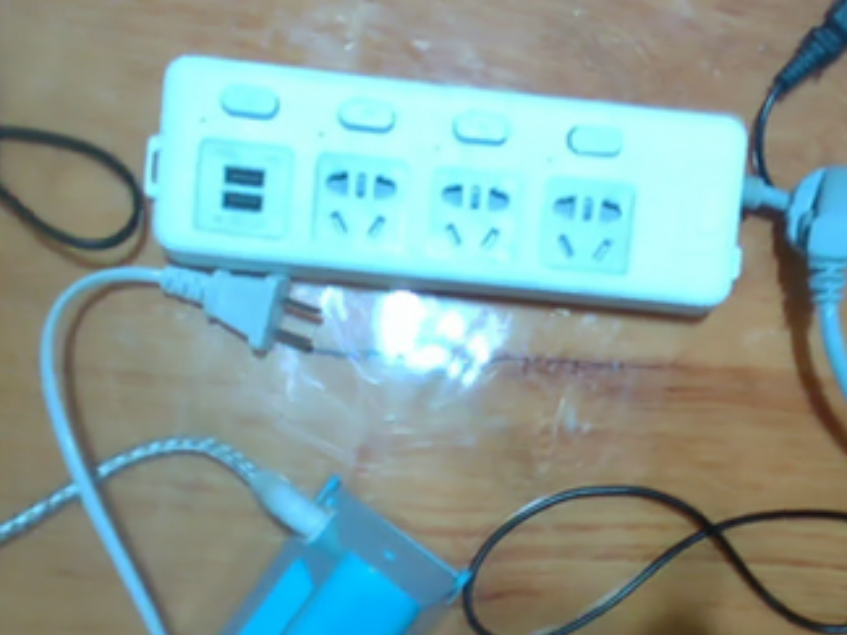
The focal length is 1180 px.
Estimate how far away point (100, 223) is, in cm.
45.6
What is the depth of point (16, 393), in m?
0.456
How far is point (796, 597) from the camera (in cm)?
48.1
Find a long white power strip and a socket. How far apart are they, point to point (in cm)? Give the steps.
Long white power strip: at (328, 176), depth: about 43.1 cm
Socket: at (589, 205), depth: about 43.7 cm
Offset in the image plane: about 9.6 cm
Depth offset = 43.7 - 43.1 = 0.6 cm
Total distance = sqrt(offset in the image plane^2 + depth offset^2) = sqrt(9.6^2 + 0.6^2) = 9.6 cm
